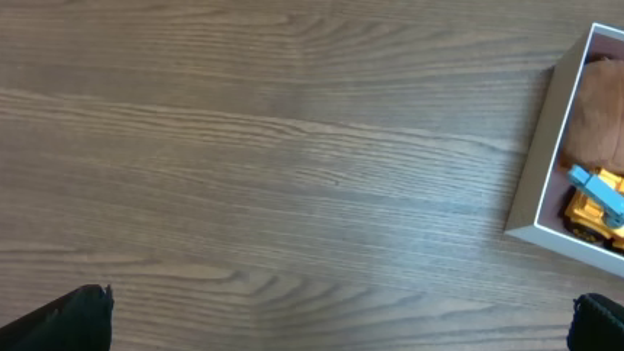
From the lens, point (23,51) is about 55.6 cm away.
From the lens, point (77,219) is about 51.1 cm away.
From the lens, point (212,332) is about 47.2 cm away.
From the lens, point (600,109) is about 38.1 cm away.
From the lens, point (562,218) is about 43.9 cm away.
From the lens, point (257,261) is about 47.9 cm away.
